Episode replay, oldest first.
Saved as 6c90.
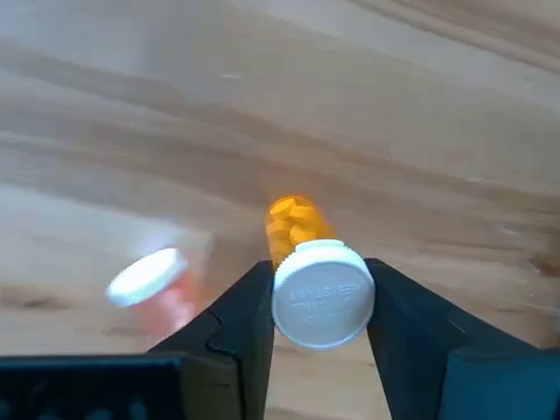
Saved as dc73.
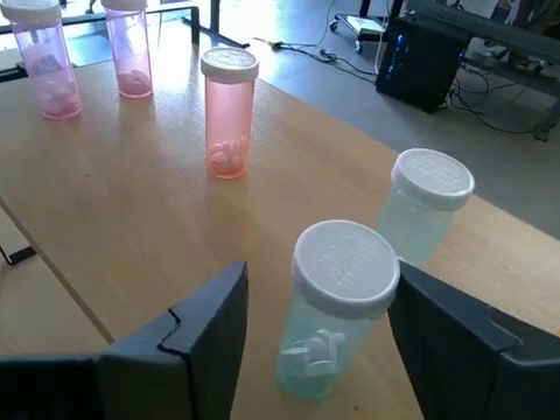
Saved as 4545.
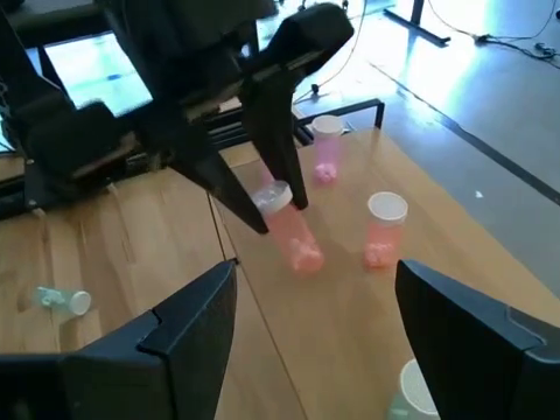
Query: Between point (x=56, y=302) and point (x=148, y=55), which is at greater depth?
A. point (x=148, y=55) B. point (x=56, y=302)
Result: B. point (x=56, y=302)
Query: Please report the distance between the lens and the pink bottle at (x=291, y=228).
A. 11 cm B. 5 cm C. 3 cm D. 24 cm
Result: D. 24 cm
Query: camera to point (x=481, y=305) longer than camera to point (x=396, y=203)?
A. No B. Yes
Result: A. No
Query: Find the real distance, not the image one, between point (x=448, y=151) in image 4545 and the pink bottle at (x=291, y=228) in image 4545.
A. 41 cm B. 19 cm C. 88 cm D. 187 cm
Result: D. 187 cm
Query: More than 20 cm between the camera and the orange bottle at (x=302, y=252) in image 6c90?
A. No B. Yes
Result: A. No
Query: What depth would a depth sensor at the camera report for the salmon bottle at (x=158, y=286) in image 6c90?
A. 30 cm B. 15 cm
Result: B. 15 cm
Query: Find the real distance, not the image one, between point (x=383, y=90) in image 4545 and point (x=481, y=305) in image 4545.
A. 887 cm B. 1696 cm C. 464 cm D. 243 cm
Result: D. 243 cm
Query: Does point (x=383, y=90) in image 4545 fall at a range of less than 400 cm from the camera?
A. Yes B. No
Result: A. Yes
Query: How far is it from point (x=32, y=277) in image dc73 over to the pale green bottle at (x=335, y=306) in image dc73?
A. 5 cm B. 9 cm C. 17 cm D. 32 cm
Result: D. 32 cm
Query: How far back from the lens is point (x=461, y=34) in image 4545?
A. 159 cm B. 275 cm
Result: B. 275 cm
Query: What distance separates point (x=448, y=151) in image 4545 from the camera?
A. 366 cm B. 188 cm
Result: B. 188 cm
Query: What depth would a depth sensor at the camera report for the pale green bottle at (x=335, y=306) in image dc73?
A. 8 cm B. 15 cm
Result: A. 8 cm
